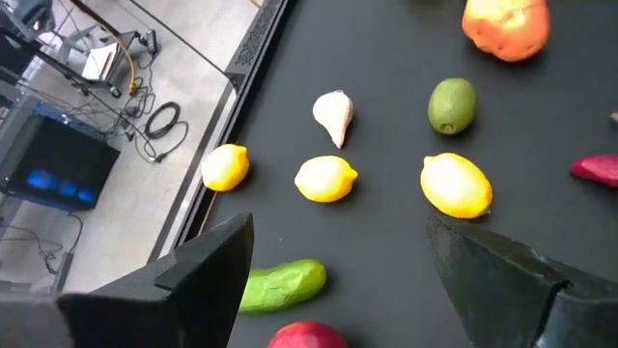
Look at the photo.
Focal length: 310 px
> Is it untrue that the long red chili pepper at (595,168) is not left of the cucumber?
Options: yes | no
no
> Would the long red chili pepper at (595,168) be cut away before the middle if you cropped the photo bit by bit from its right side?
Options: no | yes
yes
